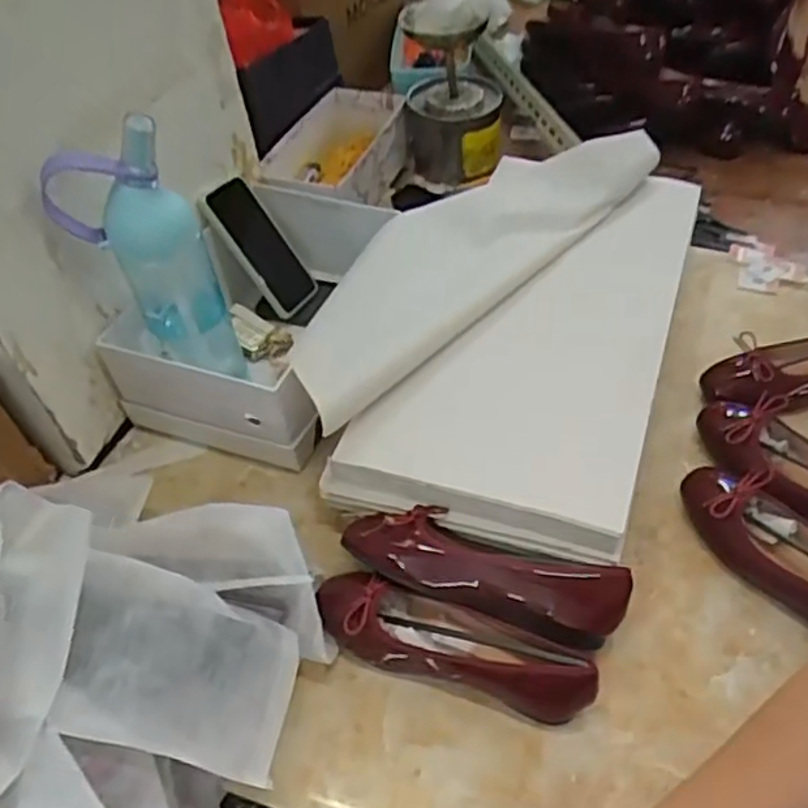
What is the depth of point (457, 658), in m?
0.589
